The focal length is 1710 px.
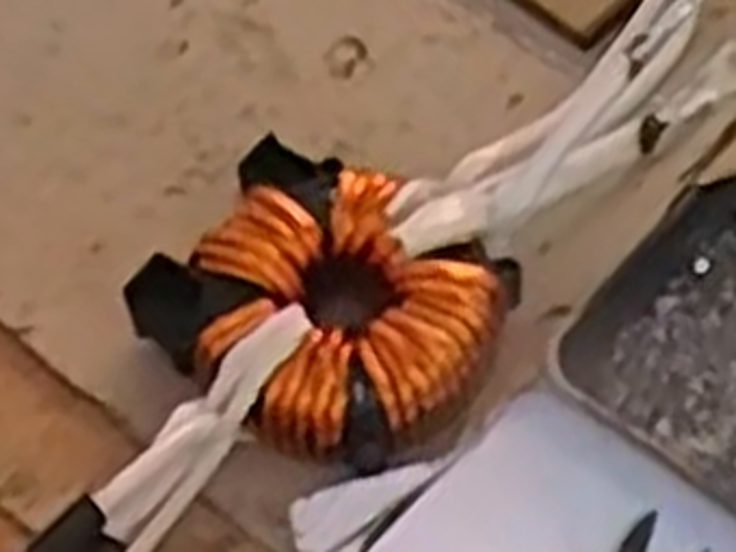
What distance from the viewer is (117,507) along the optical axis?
59.7 centimetres

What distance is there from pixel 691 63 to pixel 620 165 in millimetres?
68

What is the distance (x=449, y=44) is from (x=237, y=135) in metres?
0.107

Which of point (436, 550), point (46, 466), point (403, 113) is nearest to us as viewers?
point (436, 550)

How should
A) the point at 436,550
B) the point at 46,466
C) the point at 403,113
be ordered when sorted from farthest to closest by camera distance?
1. the point at 403,113
2. the point at 46,466
3. the point at 436,550

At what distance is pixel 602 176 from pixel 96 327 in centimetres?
22.4

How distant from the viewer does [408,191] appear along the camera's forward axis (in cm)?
68.8

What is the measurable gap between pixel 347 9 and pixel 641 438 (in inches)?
10.97

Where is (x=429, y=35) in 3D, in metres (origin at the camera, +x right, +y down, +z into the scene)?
(0.029, -0.112, 0.797)

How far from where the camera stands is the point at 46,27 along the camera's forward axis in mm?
811

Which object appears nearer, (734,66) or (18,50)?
(734,66)

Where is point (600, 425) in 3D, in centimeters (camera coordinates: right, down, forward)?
(8.6, 5.5, 64.1)

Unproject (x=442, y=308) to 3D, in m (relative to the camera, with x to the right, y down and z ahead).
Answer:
(0.029, 0.013, 0.668)

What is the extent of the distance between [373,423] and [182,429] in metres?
0.071

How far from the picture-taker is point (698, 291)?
2.264 ft

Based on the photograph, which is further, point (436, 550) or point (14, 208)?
point (14, 208)

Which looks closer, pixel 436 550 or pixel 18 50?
pixel 436 550

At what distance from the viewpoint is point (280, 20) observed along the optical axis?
81.4cm

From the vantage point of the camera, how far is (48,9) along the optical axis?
817 mm

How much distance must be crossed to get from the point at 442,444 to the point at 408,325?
0.047 m

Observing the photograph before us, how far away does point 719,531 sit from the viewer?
0.622m

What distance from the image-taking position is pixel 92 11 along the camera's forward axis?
0.815 m

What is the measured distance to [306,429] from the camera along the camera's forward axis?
2.102ft
